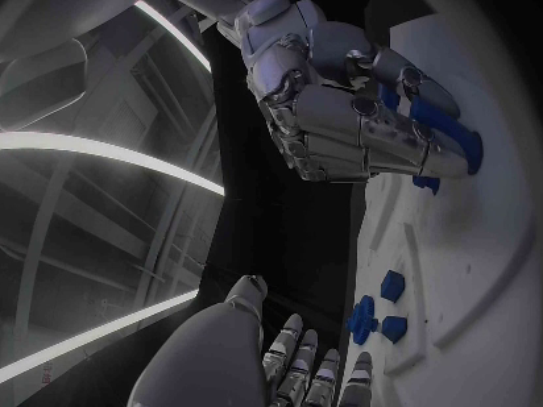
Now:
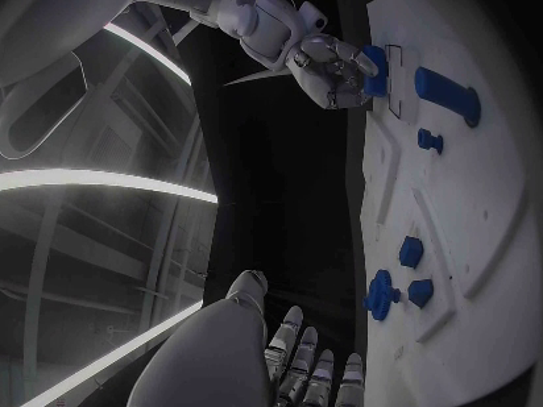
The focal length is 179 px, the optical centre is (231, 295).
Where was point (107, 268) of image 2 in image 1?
[108, 241]
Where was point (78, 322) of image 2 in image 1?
[73, 290]
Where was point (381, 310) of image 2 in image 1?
[360, 335]
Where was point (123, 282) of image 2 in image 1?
[122, 258]
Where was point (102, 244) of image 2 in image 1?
[105, 216]
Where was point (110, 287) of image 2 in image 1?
[108, 261]
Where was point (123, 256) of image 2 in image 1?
[125, 232]
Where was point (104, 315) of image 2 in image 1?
[100, 287]
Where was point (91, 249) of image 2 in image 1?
[94, 220]
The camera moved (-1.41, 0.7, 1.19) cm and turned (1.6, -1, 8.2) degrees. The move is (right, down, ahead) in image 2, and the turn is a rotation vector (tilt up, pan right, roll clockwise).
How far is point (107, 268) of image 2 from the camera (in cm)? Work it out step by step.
Match in image 1: (108, 241)
Lens distortion: too large to triangulate
Depth: about 180.9 cm
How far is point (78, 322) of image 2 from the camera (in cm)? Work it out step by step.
Match in image 1: (73, 290)
Lens distortion: too large to triangulate
Depth: about 165.2 cm
